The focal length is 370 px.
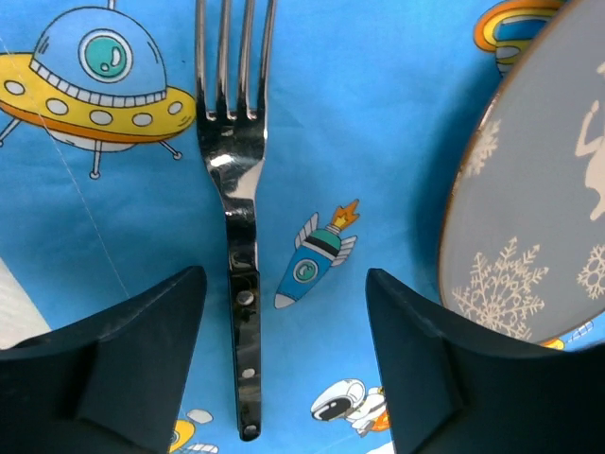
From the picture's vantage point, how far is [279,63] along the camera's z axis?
0.397 feet

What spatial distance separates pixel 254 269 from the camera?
14.6cm

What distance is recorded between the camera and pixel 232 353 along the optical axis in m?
0.17

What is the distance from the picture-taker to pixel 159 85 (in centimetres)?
11.2

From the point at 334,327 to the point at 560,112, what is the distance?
0.474 ft

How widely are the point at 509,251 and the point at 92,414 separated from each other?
0.20 metres

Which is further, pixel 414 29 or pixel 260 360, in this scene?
pixel 260 360

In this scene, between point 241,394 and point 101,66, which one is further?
point 241,394

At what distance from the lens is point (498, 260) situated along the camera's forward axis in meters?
0.20

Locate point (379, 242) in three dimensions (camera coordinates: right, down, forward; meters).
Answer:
(0.038, 0.004, 0.173)

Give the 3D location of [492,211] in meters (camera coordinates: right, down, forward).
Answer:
(0.093, -0.010, 0.177)

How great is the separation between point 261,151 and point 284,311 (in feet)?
0.26

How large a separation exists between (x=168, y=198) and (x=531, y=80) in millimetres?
144

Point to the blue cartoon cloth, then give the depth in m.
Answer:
(378, 123), 0.144 m

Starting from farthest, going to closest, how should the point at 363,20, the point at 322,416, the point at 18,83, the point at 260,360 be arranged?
the point at 322,416, the point at 260,360, the point at 363,20, the point at 18,83

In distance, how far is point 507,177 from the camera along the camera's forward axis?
0.17 meters

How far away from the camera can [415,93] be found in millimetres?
143

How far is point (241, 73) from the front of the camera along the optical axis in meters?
0.12
